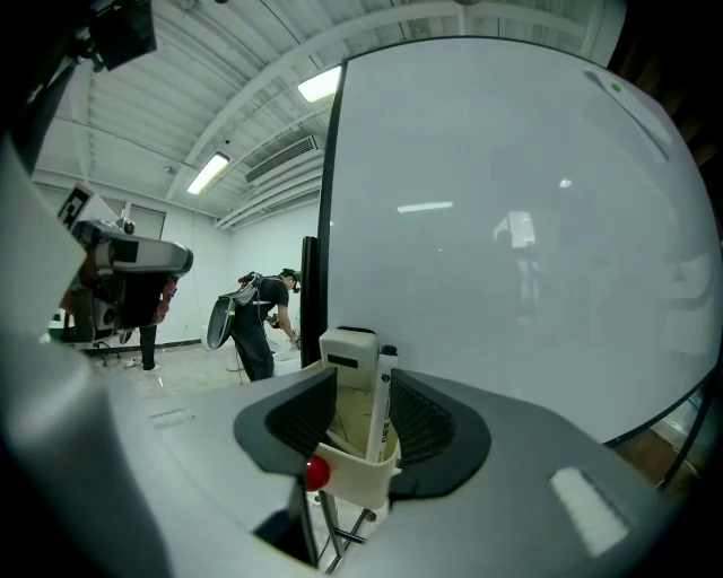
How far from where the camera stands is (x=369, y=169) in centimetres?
20.6

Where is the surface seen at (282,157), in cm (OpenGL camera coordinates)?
(-104.9, 169.2, -179.3)

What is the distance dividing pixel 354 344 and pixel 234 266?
15.200 ft

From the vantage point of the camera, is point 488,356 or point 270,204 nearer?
point 488,356

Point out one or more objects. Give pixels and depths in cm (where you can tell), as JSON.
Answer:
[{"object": "holder", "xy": [355, 473]}, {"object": "red knob", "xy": [316, 475]}, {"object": "whiteboard", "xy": [510, 248], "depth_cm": 14.1}]

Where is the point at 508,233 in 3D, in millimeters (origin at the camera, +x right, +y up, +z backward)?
(152, 56, -142)

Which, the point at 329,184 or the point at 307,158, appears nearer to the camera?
the point at 329,184

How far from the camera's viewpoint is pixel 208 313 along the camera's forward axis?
3.13 metres

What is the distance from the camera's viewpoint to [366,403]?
0.15 meters

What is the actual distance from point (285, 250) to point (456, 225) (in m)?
3.13

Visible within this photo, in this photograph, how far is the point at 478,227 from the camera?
155 millimetres

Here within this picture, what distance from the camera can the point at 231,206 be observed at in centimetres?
304.4

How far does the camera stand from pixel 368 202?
20.4cm

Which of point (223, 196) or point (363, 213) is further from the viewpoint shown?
point (223, 196)

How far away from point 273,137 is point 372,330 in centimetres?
241.8

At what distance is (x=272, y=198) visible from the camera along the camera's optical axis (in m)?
2.55

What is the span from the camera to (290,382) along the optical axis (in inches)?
2.93

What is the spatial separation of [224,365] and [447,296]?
3.64 m
